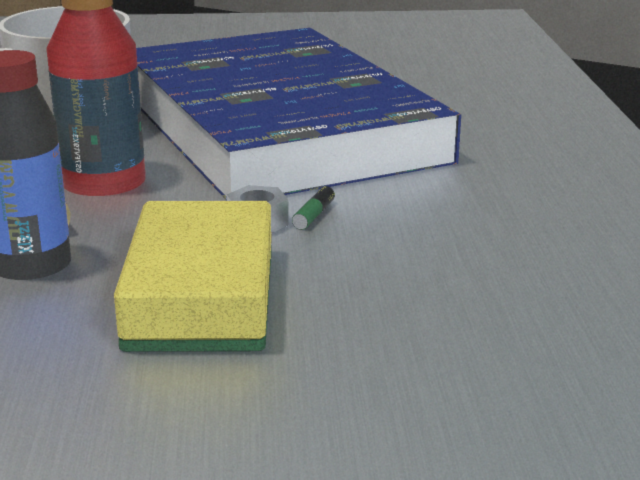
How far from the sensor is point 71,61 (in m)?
0.632

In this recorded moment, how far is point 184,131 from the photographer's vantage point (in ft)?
2.376

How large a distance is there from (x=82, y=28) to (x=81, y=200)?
10.5 centimetres

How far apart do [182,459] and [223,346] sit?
82 mm

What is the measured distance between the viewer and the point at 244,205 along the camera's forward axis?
1.902 feet

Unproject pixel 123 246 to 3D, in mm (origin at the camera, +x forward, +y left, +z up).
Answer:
(606, 111, -4)

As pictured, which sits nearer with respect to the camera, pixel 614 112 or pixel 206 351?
pixel 206 351

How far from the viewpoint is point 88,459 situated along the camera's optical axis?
432 millimetres

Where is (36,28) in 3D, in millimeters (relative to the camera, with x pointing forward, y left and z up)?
(775, 205, 153)

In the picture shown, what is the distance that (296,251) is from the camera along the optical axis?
0.600 meters

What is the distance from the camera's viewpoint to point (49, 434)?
0.447 meters

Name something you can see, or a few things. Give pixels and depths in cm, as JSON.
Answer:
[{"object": "bottle", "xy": [96, 100], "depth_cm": 64.2}, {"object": "sponge", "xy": [196, 278], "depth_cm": 50.4}]

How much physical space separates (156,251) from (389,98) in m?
0.260

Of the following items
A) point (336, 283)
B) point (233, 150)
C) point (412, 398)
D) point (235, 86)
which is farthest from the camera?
point (235, 86)

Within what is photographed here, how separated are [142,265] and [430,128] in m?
0.257

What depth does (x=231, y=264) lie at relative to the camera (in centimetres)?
51.7

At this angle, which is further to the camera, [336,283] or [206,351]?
[336,283]

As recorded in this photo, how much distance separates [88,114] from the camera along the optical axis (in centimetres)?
64.5
